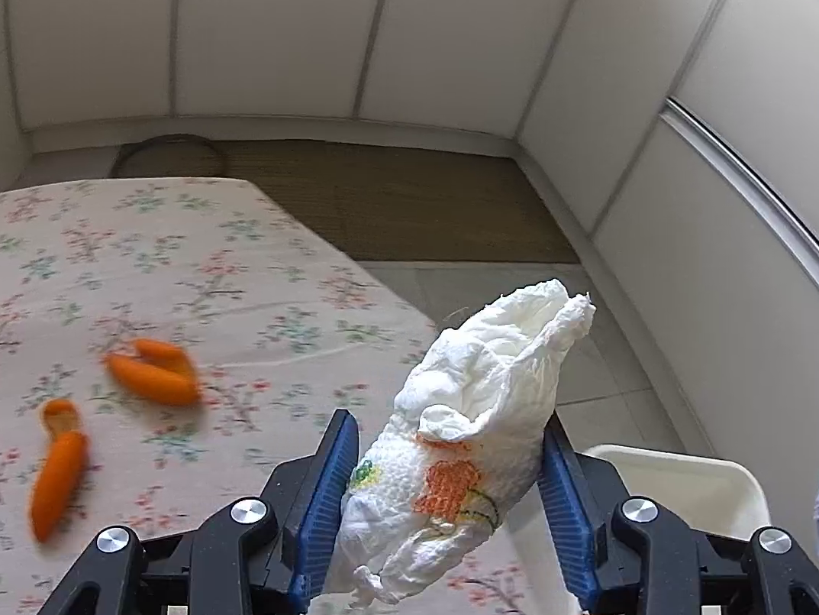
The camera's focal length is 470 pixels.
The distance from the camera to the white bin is 15.0 inches.
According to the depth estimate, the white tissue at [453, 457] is 3.8 inches from the camera.
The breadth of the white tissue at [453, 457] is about 1.4 inches.
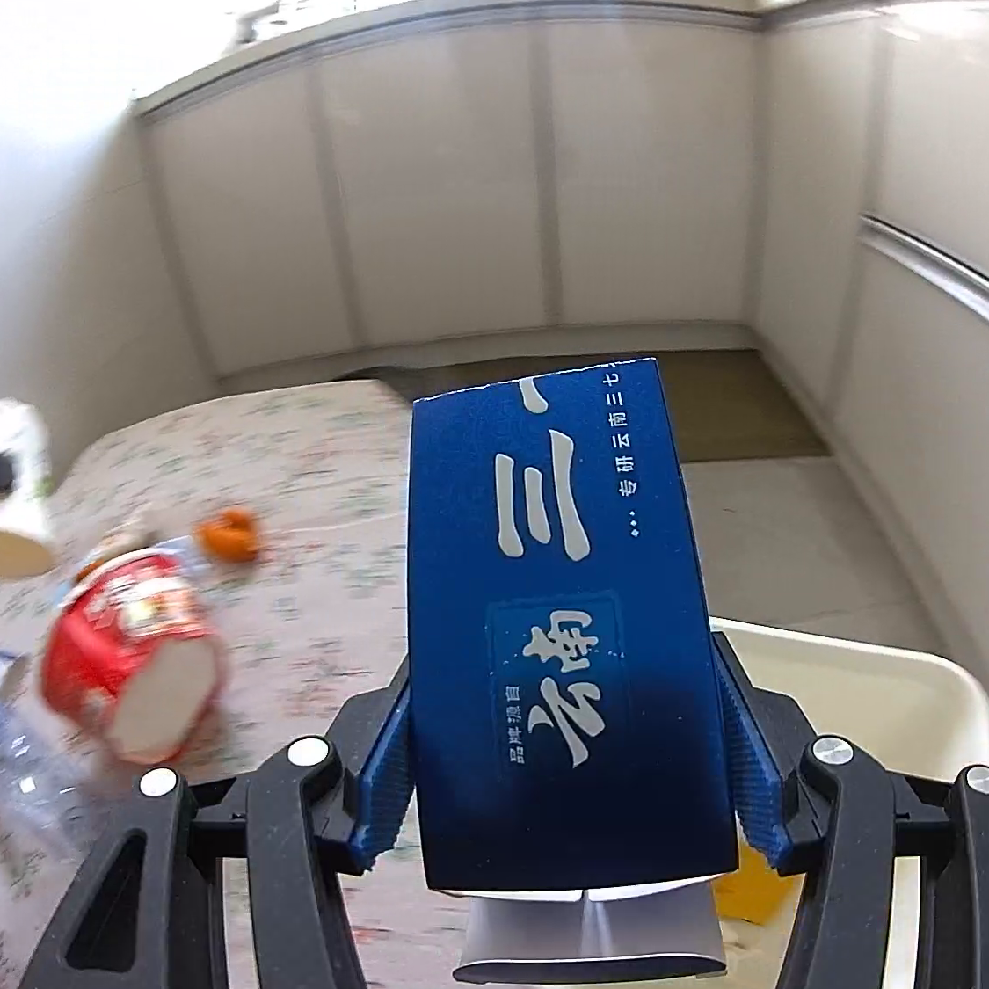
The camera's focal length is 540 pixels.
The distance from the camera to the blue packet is 3.6 inches.
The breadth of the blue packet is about 2.2 inches.
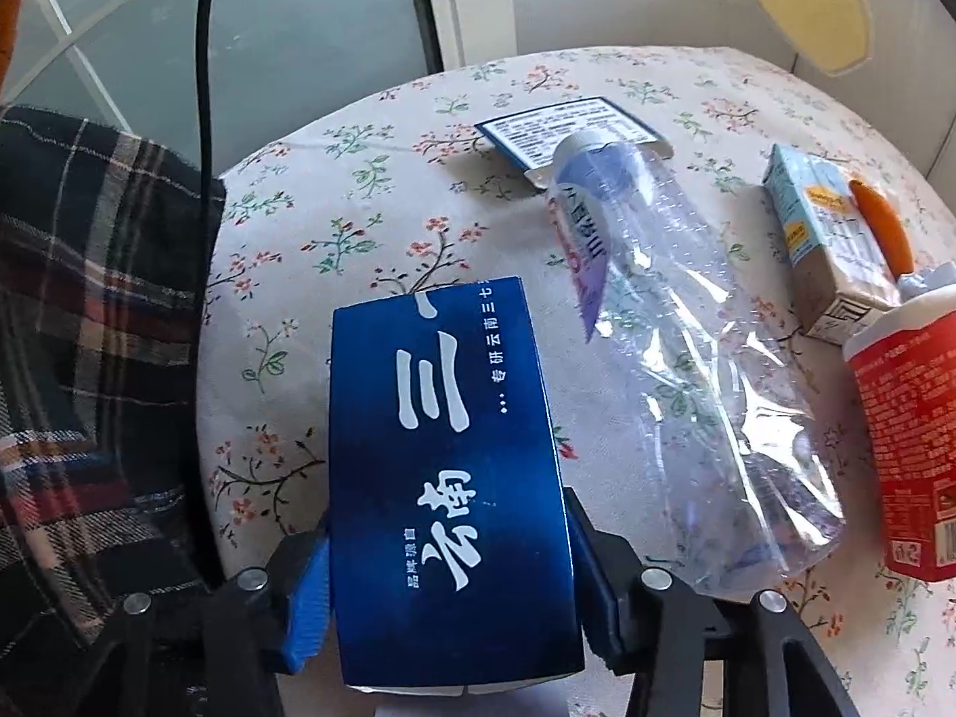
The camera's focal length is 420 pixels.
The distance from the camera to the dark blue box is 3.2 inches.
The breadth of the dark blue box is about 2.0 inches.
